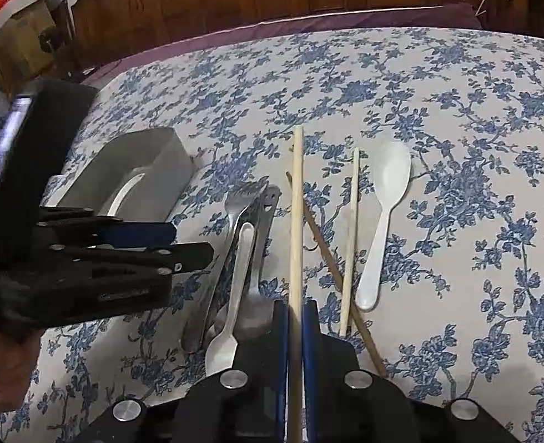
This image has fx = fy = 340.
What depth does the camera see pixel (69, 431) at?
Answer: 20.5 centimeters
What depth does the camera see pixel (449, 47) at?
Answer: 44.5 centimeters
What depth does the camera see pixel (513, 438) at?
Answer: 4.9 centimeters
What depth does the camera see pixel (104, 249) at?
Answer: 16.6 centimeters
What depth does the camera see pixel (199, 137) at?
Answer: 43.3 centimeters
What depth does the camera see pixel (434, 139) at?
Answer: 30.8 centimeters
